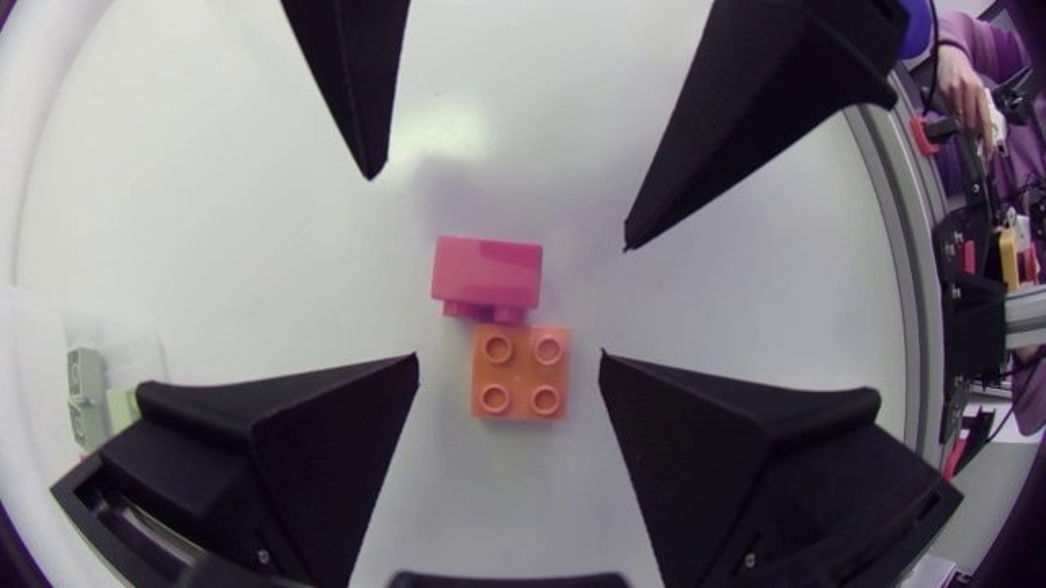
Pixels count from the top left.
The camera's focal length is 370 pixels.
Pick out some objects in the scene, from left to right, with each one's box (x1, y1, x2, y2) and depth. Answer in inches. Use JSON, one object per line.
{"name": "pink toy brick", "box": [431, 235, 543, 323], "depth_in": 4.2}
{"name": "orange toy brick", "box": [471, 323, 570, 420], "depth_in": 4.5}

